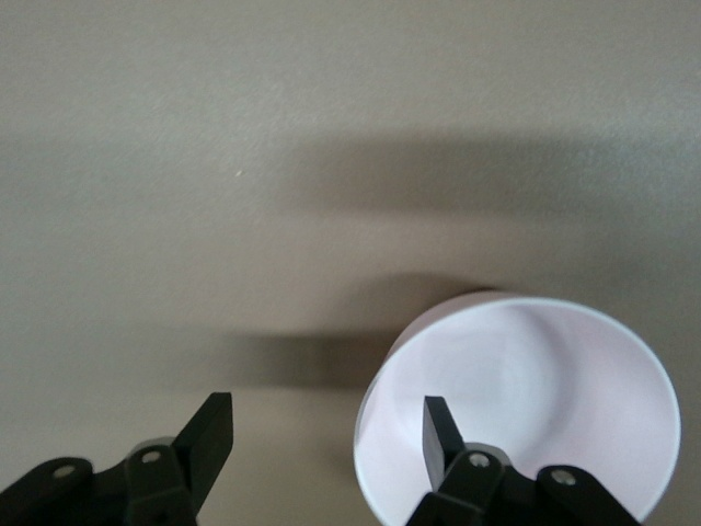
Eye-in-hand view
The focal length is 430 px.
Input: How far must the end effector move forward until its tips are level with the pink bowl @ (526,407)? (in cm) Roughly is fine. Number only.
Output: 3
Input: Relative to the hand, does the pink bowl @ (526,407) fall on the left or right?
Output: right
